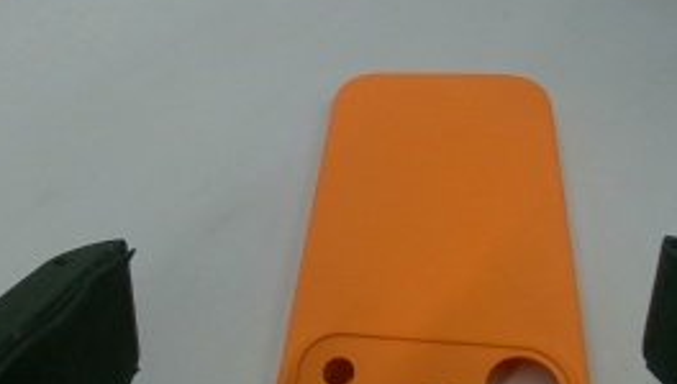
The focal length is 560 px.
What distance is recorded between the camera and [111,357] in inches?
3.13

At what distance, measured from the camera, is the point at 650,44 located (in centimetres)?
22.4

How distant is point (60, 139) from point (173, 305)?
3.80 inches

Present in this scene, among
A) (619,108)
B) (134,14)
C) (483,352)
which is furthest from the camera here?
(134,14)

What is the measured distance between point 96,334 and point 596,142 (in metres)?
0.174

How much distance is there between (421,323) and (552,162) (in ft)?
0.231

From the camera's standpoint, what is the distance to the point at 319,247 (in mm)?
162

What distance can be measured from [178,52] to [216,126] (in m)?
0.055

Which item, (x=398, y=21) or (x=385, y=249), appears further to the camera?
(x=398, y=21)

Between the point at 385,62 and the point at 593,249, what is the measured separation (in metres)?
0.111

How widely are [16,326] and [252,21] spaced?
0.705ft

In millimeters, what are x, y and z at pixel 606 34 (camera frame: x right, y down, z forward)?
(108, -64, 230)

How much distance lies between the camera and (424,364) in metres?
0.135

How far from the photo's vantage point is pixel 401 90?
202mm

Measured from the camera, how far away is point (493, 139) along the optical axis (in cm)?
18.4

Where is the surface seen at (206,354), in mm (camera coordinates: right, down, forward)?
(-37, 46, 153)

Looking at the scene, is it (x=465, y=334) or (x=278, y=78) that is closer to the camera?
(x=465, y=334)

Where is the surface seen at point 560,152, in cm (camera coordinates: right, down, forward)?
(7.6, -1.3, 19.2)

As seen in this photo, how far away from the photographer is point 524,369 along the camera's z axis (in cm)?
13.7

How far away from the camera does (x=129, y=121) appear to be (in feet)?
0.722

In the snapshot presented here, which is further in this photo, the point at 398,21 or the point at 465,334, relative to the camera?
the point at 398,21

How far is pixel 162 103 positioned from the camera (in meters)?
0.225

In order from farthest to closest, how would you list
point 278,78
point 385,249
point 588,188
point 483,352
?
1. point 278,78
2. point 588,188
3. point 385,249
4. point 483,352
